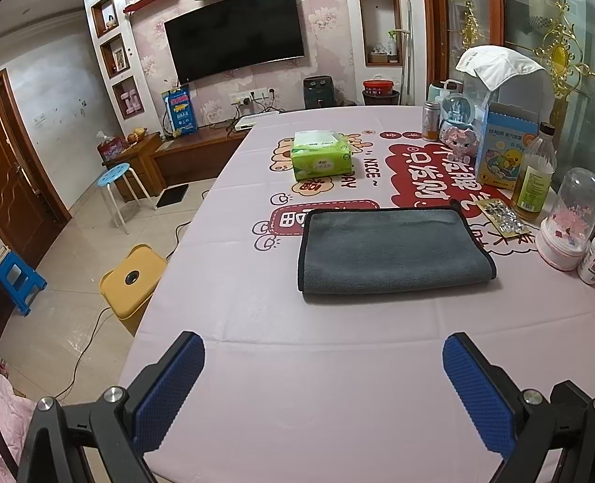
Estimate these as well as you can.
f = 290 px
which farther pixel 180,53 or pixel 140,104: pixel 140,104
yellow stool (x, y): 132,280
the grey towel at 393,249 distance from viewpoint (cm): 43
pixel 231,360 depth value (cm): 36
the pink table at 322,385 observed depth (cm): 31
